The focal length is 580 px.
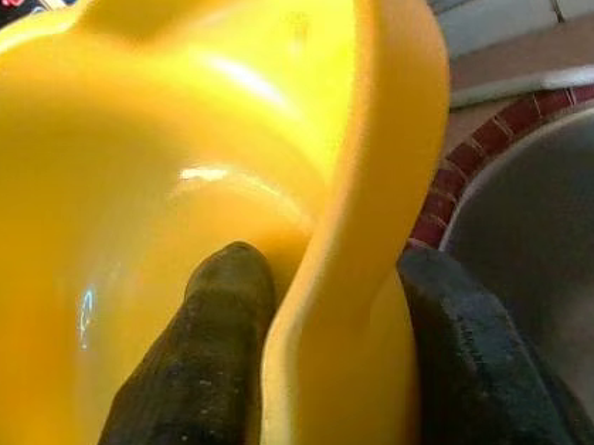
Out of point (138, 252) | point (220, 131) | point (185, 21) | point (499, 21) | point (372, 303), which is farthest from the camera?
point (499, 21)

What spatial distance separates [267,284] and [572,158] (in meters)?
0.280

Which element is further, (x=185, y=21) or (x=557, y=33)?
(x=557, y=33)

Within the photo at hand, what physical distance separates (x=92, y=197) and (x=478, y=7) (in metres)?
0.328

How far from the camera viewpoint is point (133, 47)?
96 mm

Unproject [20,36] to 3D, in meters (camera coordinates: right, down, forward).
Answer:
(-0.046, -0.031, 0.092)

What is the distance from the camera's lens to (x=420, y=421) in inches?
2.62

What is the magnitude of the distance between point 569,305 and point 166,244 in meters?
0.303

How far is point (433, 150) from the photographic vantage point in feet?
0.206

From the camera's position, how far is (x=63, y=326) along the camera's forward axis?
14.1 centimetres

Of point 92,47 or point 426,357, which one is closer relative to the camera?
point 426,357

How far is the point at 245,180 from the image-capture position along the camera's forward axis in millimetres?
118

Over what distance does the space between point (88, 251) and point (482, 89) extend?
0.923 feet

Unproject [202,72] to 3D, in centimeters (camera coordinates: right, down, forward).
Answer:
(-1.7, -2.7, 10.0)

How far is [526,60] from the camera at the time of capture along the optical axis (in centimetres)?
35.6

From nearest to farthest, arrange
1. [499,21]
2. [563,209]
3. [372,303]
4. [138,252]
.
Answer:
[372,303]
[138,252]
[563,209]
[499,21]

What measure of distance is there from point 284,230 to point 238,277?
2.8 cm

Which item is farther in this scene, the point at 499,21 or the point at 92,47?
the point at 499,21

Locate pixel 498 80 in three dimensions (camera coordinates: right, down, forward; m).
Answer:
(0.126, -0.089, 0.360)

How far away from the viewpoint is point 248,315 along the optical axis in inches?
2.82

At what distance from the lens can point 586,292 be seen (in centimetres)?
35.6

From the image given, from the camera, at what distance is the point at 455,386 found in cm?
6.3
